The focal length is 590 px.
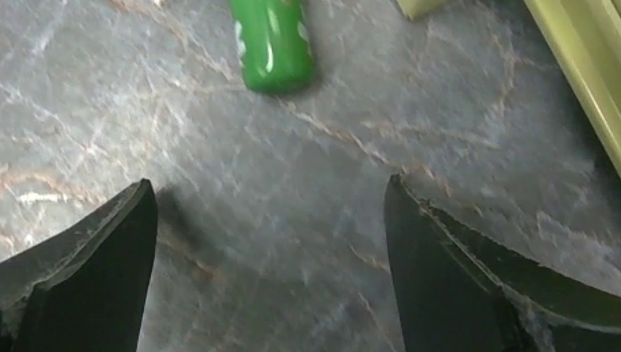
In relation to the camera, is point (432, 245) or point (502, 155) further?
point (502, 155)

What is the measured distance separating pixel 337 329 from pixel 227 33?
84 mm

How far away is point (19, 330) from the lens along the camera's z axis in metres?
0.07

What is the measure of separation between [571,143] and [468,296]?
0.288ft

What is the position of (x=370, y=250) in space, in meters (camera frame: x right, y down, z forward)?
(0.015, 0.019, 0.157)

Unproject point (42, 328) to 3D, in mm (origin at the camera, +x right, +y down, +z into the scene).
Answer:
(-35, 20, 76)

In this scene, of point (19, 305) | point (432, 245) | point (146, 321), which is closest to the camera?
point (19, 305)

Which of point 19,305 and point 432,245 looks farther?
point 432,245

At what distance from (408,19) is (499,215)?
58 millimetres

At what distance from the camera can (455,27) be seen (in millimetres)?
160

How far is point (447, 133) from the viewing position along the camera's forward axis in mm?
159

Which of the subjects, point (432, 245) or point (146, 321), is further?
point (146, 321)

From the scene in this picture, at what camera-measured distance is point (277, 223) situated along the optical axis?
157mm

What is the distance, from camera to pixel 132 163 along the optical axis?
0.515ft

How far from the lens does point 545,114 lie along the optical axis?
0.523ft

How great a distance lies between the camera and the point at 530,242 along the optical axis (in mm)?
158

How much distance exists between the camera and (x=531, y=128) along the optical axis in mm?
159

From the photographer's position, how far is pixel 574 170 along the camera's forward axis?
0.521ft

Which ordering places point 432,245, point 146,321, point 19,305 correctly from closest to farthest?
1. point 19,305
2. point 432,245
3. point 146,321

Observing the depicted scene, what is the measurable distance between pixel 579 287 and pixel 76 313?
74 millimetres

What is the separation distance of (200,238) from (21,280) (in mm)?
74

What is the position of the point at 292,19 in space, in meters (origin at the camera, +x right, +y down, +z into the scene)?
(-0.004, -0.039, 0.144)

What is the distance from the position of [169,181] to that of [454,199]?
0.08 metres
